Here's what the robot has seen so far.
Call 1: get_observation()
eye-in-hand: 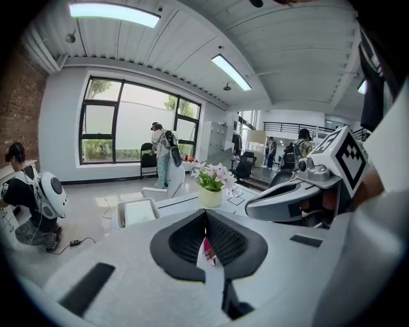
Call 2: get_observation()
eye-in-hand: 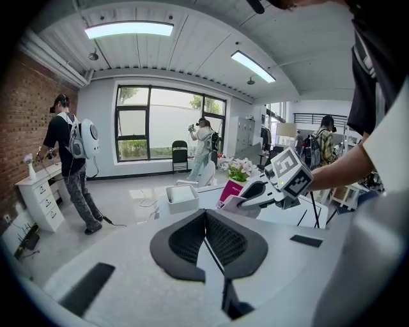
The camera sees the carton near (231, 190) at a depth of 0.3 m.
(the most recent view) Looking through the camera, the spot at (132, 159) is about 2.4 m away.
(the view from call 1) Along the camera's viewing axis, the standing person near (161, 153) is 2.0 m out.
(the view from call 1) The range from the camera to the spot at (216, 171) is 0.4 m.
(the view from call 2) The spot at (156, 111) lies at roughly 2.4 m from the camera.
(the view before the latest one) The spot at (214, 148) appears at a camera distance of 3.4 m.
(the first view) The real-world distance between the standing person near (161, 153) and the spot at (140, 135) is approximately 1.1 m.
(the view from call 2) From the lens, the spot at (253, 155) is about 3.2 m away.
